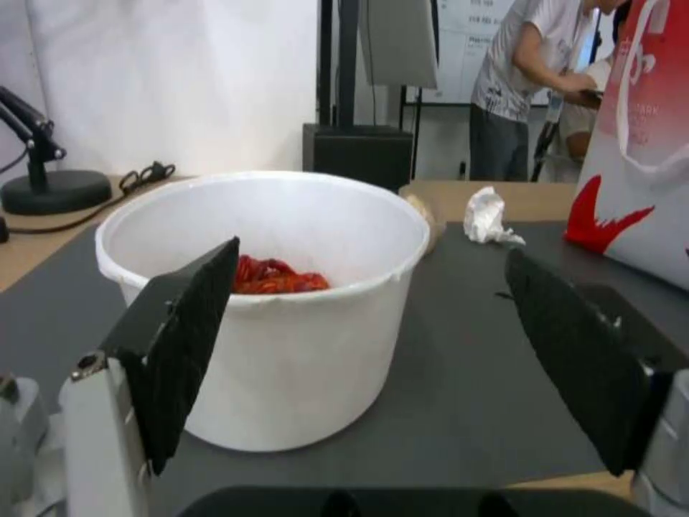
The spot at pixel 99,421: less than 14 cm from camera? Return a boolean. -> true
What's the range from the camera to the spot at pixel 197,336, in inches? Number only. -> 3.8
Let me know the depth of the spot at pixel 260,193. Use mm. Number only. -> 352
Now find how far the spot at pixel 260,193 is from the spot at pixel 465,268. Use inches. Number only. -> 10.3
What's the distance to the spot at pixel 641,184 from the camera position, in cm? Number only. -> 41.7
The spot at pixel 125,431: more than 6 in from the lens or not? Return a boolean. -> false
